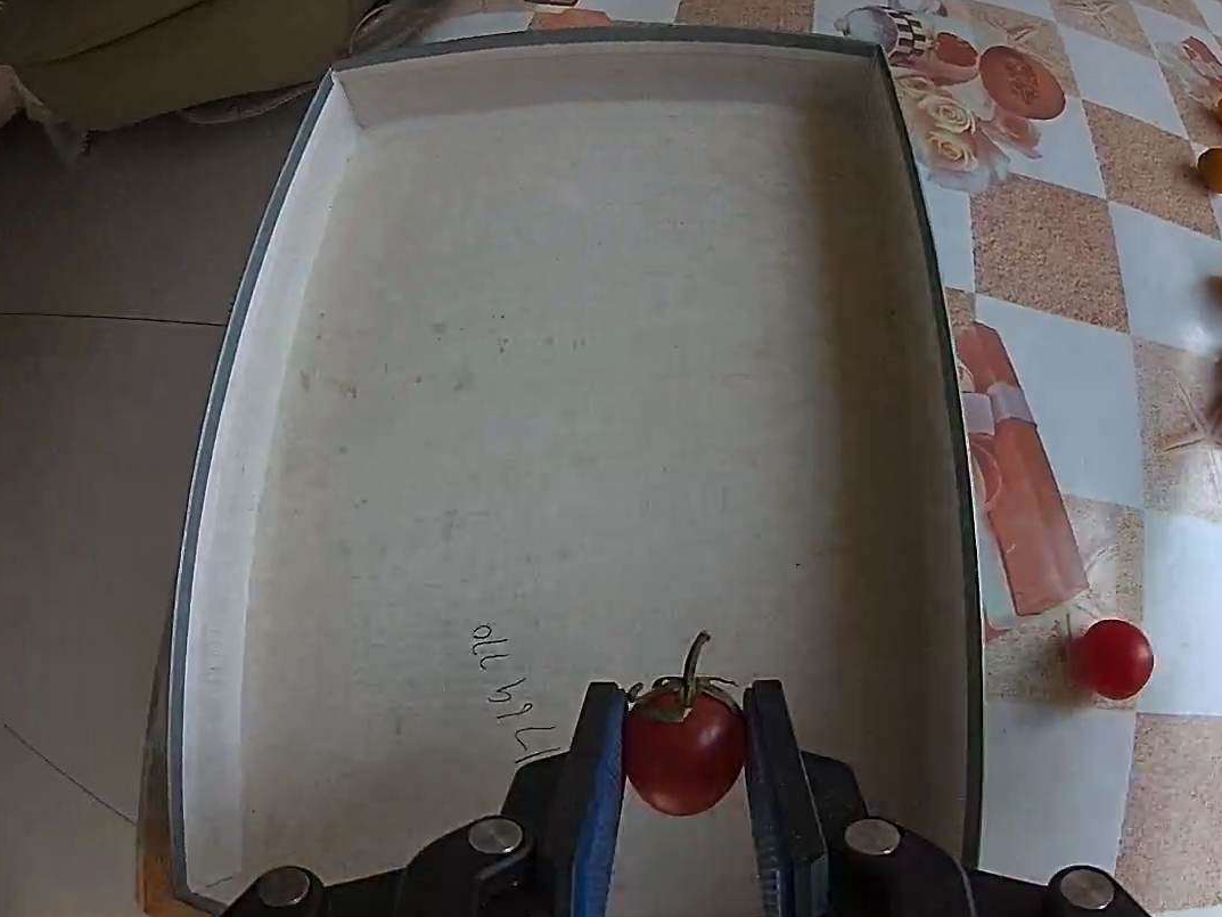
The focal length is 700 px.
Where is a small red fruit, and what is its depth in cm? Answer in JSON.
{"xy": [681, 738], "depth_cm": 10.6}
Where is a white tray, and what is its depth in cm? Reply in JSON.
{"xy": [587, 362], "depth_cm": 20.6}
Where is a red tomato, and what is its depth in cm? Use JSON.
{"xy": [1112, 661], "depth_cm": 17.1}
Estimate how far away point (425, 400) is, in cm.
20.4
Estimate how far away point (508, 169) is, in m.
0.227
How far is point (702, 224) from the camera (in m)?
0.220
